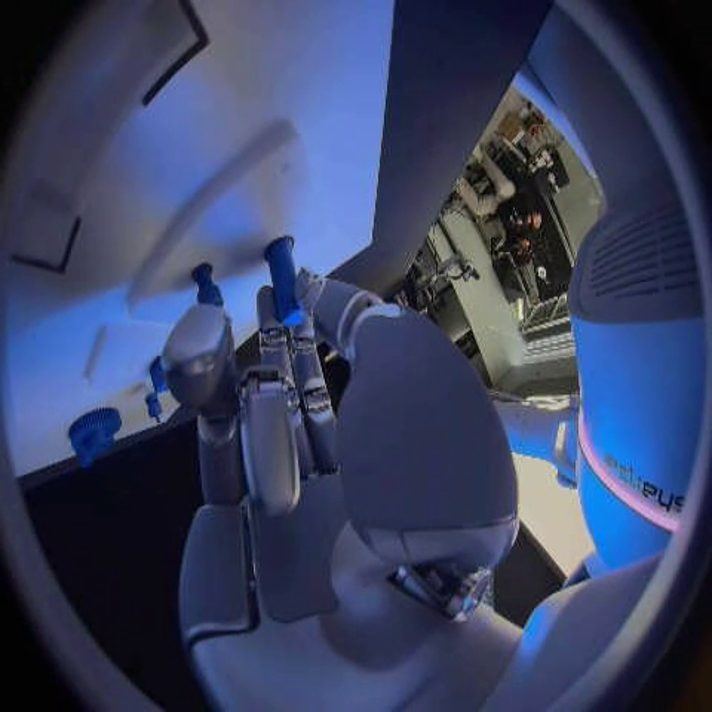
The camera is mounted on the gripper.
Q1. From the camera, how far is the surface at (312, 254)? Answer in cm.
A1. 16 cm

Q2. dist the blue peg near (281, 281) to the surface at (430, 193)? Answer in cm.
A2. 20 cm

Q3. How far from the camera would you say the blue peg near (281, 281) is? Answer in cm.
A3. 11 cm

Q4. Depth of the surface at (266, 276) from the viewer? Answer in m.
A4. 0.14 m

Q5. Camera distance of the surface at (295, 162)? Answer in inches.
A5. 3 in

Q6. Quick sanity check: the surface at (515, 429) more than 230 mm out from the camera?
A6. yes

